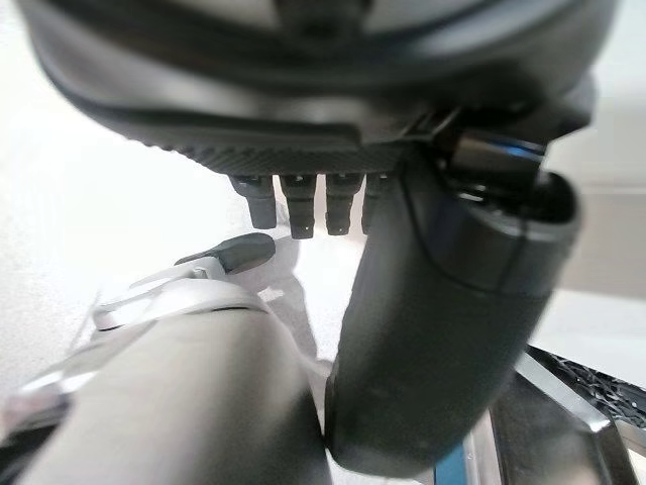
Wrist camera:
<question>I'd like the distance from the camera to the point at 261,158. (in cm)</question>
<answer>About 7.6 cm from the camera.</answer>
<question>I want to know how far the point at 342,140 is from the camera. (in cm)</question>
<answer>Somewhere near 6.4 cm.</answer>
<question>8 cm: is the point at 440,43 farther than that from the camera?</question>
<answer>No.</answer>
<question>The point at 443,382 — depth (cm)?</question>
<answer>It's about 6.4 cm away.</answer>
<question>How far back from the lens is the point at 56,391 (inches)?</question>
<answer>That's 3.3 in.</answer>
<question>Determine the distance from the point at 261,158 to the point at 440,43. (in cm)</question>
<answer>Roughly 4.6 cm in a straight line.</answer>
